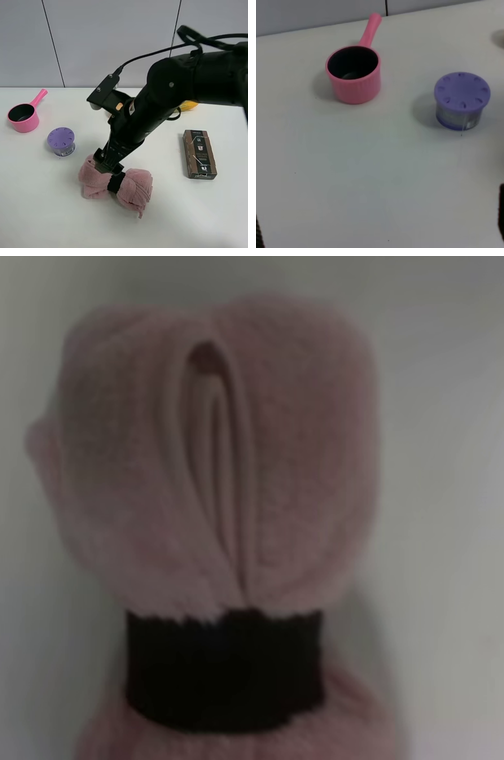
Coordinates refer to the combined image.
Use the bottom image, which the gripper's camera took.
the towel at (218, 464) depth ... 19 cm.
